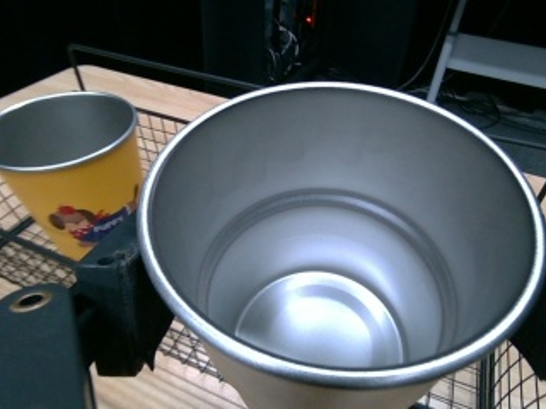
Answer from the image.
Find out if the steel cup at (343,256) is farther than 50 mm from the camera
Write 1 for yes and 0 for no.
1
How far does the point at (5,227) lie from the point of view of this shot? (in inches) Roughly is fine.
13 in
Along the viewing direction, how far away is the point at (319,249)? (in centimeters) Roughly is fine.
12 cm
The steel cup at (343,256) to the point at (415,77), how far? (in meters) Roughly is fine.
1.89 m
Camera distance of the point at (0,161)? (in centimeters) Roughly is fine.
22 cm
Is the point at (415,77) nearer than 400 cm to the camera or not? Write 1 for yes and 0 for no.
1
